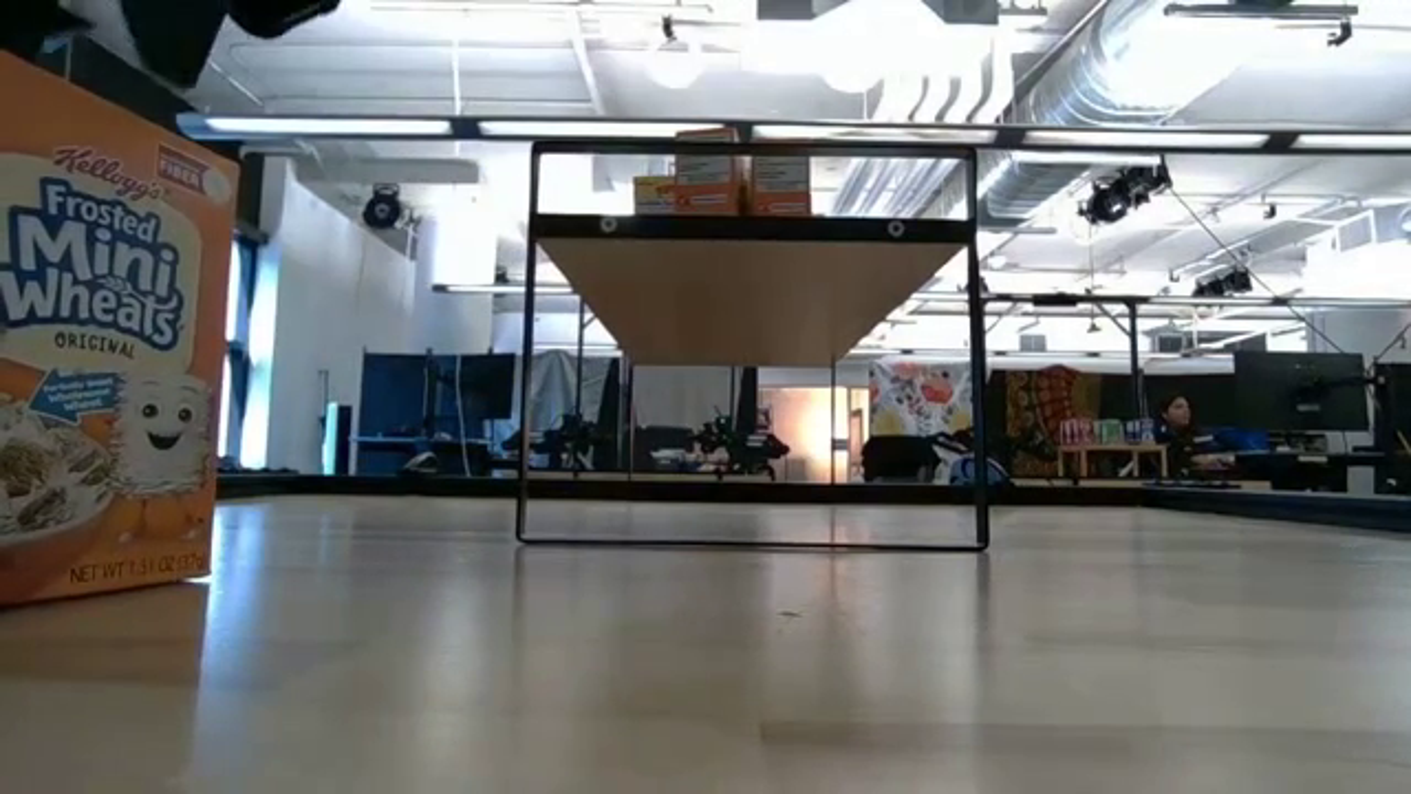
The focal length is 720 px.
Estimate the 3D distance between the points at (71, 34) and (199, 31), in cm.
10.0
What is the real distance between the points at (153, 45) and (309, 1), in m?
0.12
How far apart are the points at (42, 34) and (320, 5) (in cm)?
8.6
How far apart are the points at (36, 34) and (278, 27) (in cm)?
7.6
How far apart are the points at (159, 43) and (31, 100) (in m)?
0.08
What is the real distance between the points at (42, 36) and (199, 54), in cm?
9.3
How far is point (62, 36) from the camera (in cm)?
23.8
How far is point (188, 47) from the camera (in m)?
0.19
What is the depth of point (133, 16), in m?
0.18
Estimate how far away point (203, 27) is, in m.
0.19
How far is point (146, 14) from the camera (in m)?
0.18
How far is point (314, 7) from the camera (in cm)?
27.6
